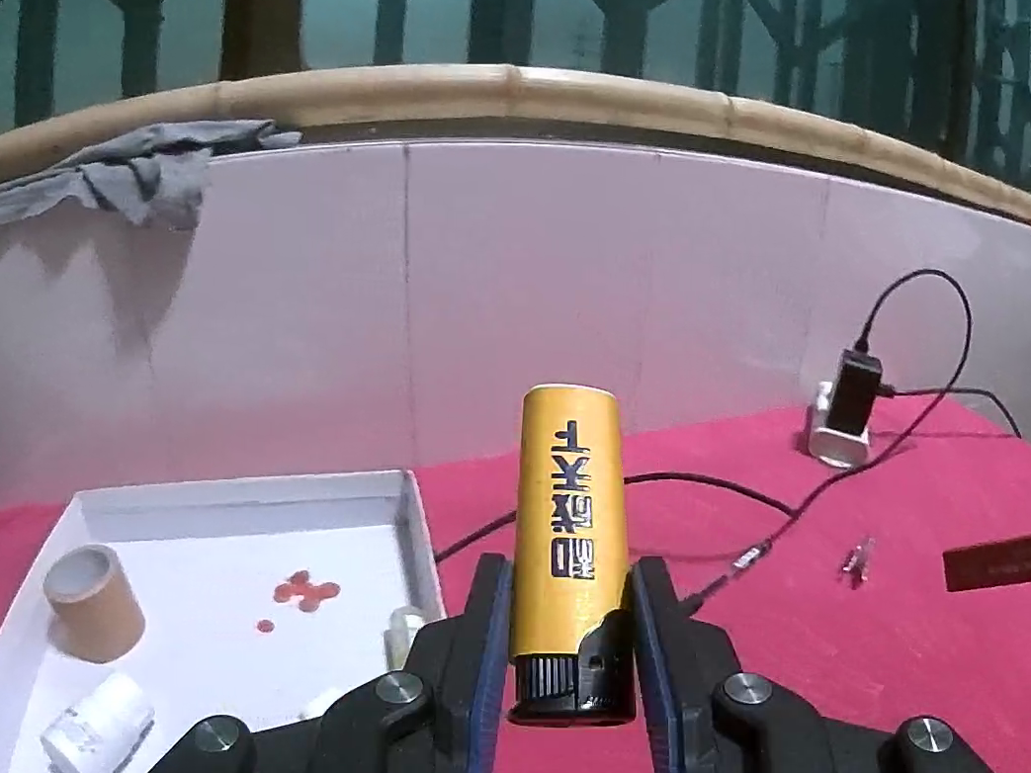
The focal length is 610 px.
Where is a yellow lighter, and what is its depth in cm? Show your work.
Location: (572, 558)
Opposite edges: (515, 555), (627, 555)
Span in pixels = 627 − 515 = 112 px
True span ≈ 2.3 cm
Depth = focal length × true span / span in pixels = 610 × 2.3 / 112 = 12.5 cm
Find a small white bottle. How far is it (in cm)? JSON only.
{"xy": [94, 735], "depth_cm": 18.3}
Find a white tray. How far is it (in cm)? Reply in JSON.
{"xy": [205, 553], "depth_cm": 35.2}
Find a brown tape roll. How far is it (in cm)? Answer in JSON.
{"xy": [89, 593], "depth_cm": 24.0}
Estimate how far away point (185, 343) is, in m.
0.367
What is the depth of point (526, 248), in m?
0.440
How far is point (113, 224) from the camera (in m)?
0.309
